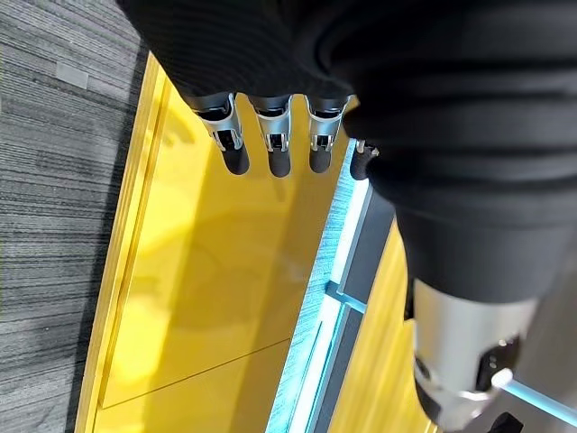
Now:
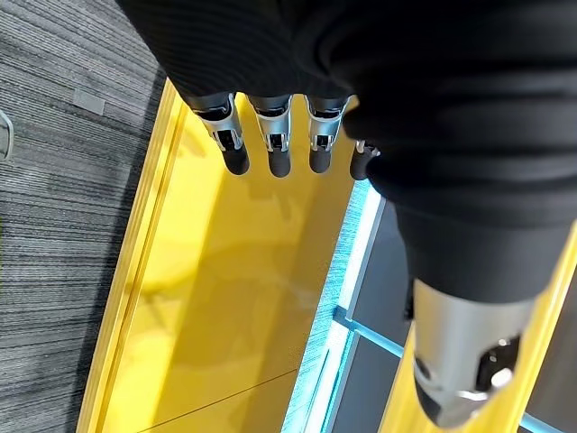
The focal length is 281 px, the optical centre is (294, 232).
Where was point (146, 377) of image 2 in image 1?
[145, 345]
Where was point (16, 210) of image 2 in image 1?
[7, 187]
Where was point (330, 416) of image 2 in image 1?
[322, 384]
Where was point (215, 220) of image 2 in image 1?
[205, 195]
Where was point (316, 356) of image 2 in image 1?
[309, 328]
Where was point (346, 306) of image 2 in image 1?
[338, 280]
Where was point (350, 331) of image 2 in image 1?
[341, 304]
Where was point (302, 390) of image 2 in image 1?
[296, 359]
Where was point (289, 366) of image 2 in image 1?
[282, 336]
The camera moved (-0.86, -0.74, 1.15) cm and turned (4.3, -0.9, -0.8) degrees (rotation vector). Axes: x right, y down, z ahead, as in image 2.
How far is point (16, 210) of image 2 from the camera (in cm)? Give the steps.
Match in image 1: (7, 187)
Lens distortion: small
Corrected for the turn = (7, 187) rotated by (-4.3, 0.9, 0.8) degrees = (19, 205)
Parallax in y = 205 - 210 = -5 px, too small to triangulate
Depth by eye ≈ 35.3 cm
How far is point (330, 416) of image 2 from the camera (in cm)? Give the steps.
Match in image 1: (322, 384)
Lens distortion: small
Corrected for the turn = (322, 384) rotated by (-4.3, 0.9, 0.8) degrees = (325, 413)
Parallax in x = 325 - 330 = -5 px, too small to triangulate
Depth by eye ≈ 90.9 cm
